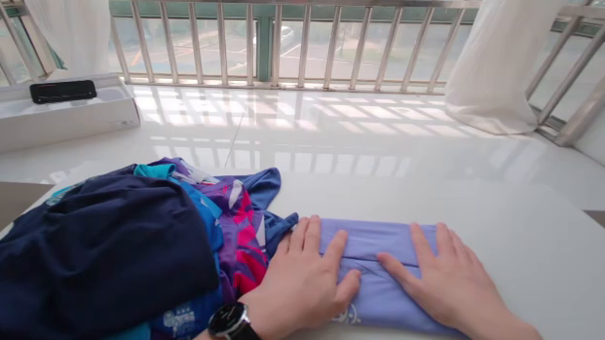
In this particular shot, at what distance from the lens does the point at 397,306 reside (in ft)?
1.333

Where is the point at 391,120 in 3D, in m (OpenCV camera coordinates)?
(0.281, -0.212, 0.976)

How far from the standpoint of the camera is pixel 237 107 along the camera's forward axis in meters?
1.212

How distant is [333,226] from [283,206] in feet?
4.626

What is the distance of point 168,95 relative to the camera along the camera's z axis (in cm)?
115.9

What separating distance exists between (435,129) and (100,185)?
890mm

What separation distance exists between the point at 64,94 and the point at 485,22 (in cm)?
128.3

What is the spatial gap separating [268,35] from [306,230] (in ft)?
3.080

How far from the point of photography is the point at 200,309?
35.4cm

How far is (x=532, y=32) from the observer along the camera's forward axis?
31.94 inches

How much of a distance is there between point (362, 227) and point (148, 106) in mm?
1099

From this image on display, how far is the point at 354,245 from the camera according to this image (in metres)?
0.458

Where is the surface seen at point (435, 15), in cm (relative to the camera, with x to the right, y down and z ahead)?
(45.5, -68.8, 94.1)

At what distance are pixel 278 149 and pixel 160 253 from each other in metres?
1.177

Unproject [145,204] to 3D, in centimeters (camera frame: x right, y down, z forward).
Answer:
(-18.8, 5.3, 36.5)

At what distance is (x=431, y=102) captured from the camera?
109.9 centimetres

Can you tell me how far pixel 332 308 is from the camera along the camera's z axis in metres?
0.380

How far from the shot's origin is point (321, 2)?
85.7 centimetres
